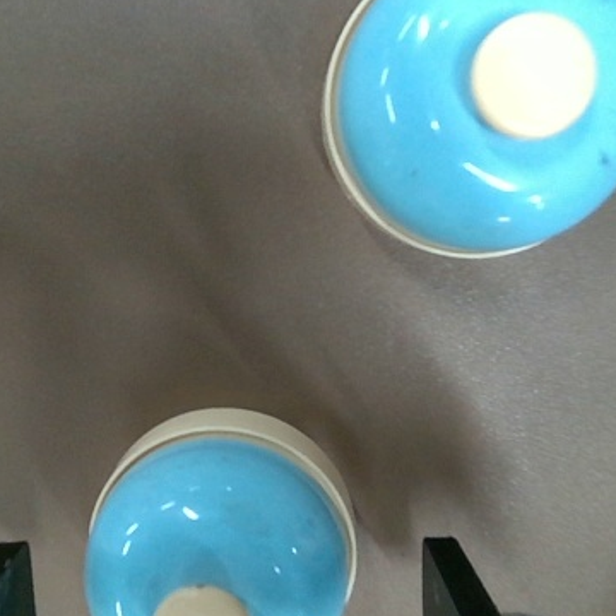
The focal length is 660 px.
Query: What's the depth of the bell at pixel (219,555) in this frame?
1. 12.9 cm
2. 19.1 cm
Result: 1
